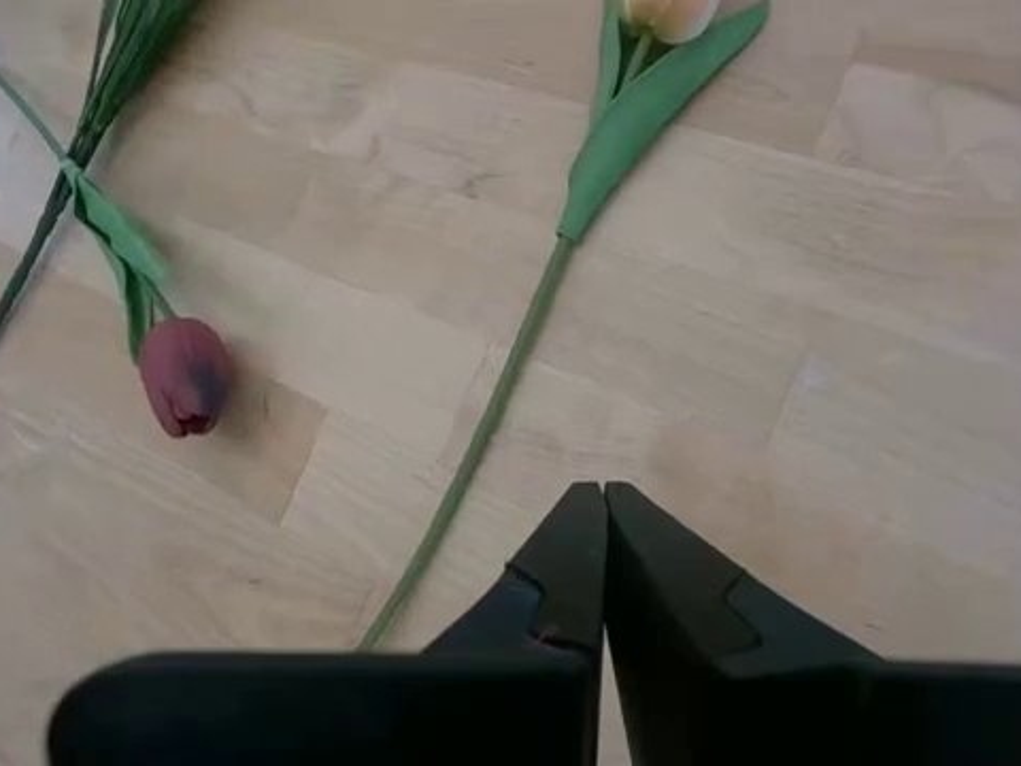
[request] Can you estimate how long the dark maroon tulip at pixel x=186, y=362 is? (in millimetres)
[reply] 46 millimetres
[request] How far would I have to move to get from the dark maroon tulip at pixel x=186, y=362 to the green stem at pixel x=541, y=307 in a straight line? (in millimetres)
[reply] 134 millimetres
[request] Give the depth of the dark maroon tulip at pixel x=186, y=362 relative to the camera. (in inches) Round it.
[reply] 10 inches
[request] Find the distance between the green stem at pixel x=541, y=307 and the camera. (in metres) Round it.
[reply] 0.24 metres
